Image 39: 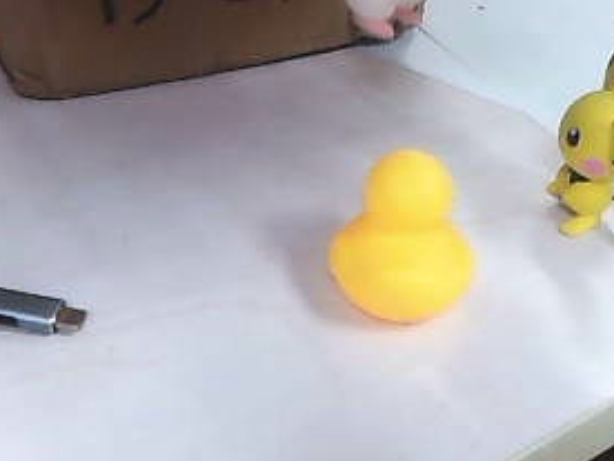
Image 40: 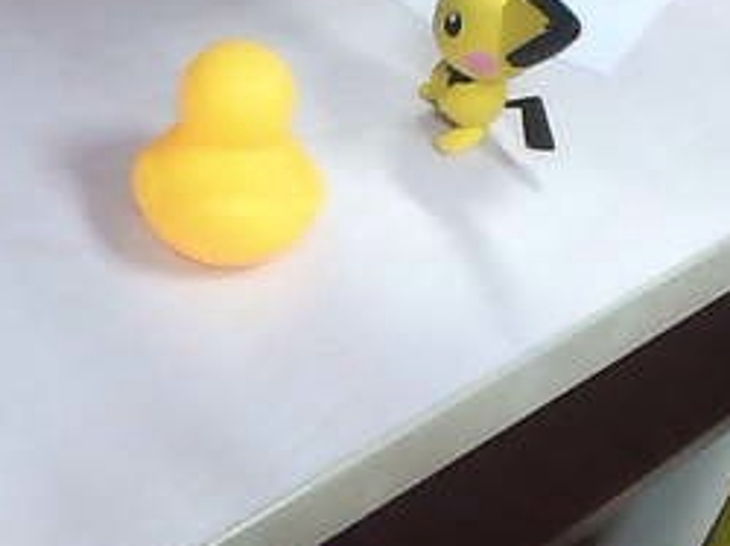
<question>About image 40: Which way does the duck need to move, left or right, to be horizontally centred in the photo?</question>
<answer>right</answer>
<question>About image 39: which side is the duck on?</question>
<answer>right</answer>
